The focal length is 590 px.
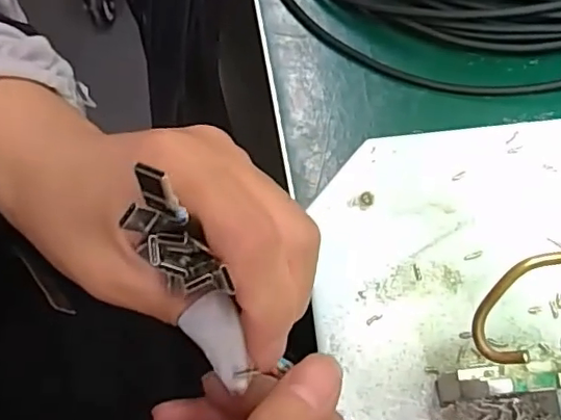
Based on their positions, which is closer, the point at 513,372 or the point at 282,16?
the point at 513,372

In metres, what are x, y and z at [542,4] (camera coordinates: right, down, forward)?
(0.129, -0.101, 0.290)

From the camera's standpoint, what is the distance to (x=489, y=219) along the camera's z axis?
26.3 cm

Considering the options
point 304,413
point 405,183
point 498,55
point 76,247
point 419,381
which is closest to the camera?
point 304,413

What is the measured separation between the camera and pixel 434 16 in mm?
303

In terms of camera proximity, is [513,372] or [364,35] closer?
[513,372]

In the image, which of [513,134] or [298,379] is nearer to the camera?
[298,379]

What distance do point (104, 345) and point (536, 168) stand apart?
0.868 ft

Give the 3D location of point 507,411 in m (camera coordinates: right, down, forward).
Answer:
(0.093, 0.083, 0.228)

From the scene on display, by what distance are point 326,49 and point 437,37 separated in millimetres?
58

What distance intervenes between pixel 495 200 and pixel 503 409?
0.311ft

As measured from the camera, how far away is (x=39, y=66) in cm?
26.0

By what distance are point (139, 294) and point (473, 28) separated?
0.220m

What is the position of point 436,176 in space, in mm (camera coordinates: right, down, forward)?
(73, -16, 271)

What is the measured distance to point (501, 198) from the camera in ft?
0.873

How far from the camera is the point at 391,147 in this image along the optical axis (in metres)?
0.278

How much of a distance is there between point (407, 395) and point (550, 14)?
0.654 feet

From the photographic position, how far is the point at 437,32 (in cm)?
30.8

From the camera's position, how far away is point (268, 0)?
32.7cm

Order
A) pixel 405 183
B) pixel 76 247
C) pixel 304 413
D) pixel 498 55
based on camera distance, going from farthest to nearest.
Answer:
pixel 498 55
pixel 405 183
pixel 76 247
pixel 304 413

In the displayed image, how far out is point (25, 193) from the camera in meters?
0.210

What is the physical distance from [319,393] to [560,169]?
17.4cm

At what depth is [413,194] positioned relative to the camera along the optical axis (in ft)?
0.879
